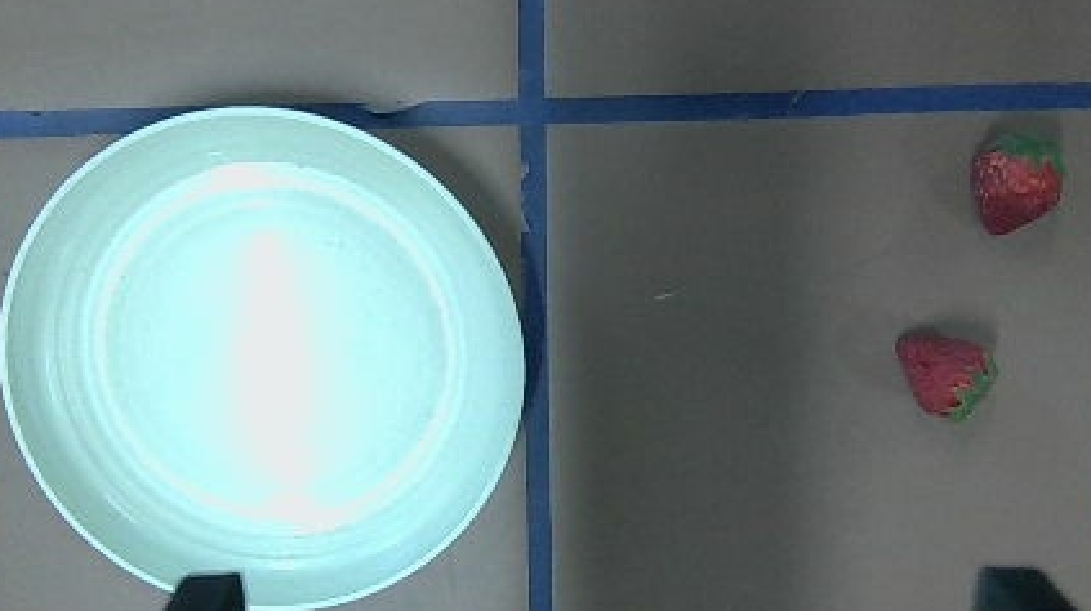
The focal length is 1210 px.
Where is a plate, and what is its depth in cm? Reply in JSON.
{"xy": [261, 344], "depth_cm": 46.9}
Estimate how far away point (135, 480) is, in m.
0.478
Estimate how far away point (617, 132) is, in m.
0.457
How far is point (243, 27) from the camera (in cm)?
44.8
